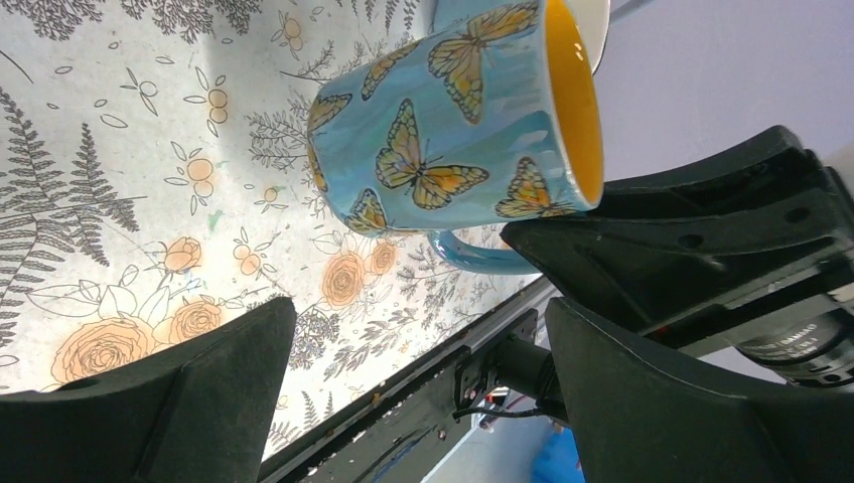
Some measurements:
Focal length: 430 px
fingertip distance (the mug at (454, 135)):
60 mm.
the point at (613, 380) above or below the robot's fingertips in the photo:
Below.
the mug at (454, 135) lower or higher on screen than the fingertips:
Higher.
